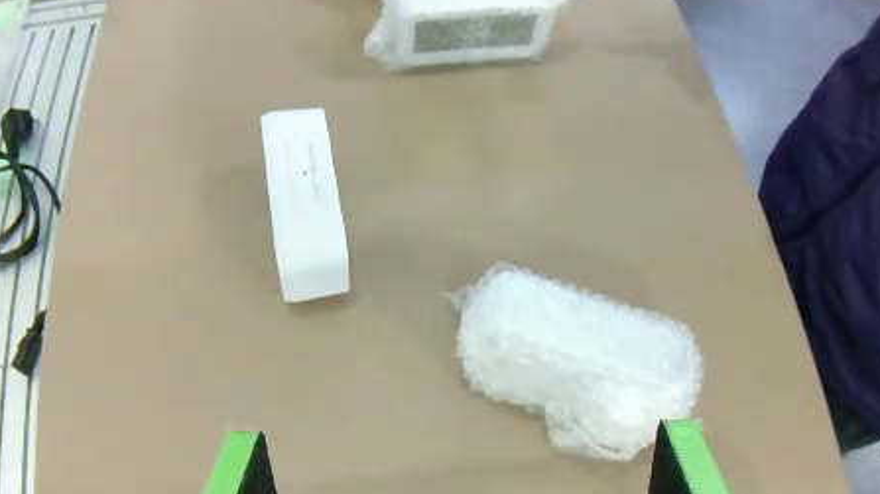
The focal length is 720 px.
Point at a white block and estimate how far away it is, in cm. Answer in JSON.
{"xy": [308, 227], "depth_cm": 46.7}
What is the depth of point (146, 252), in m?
0.524
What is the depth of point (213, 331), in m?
0.499
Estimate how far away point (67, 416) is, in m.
0.456
